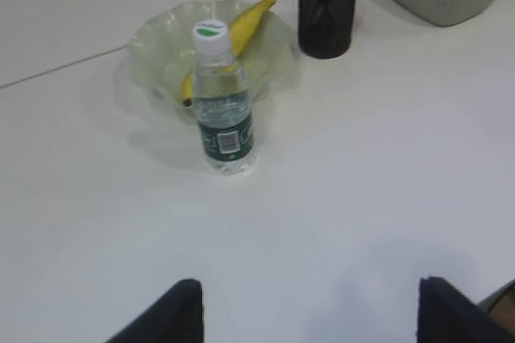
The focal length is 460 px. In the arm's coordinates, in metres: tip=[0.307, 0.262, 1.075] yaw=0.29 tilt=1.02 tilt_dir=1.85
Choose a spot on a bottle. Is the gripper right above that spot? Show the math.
Bottle: pixel (221, 97)
Going straight down, the gripper lands: below the picture
Gap right in the picture ≈ -0.080 m
Gap up in the picture ≈ 0.301 m
Picture right, in the arm's axes = (cos(yaw), sin(yaw)) = (cos(0.29), sin(0.29)) = (0.958, 0.286)
Picture up, in the arm's axes = (-sin(yaw), cos(yaw)) = (-0.286, 0.958)
Move = gap right × picture right + gap up × picture up = -0.080 × (0.958, 0.286) + 0.301 × (-0.286, 0.958) = (-0.163, 0.265) m
Goal = tip + move = (0.307, 0.262) + (-0.163, 0.265) = (0.144, 0.527) m
Length of the move = √((-0.163)² + 0.265²) = 0.311 m
Lined up (within 0.02 m)? 0.311 ≥ 0.02, so no
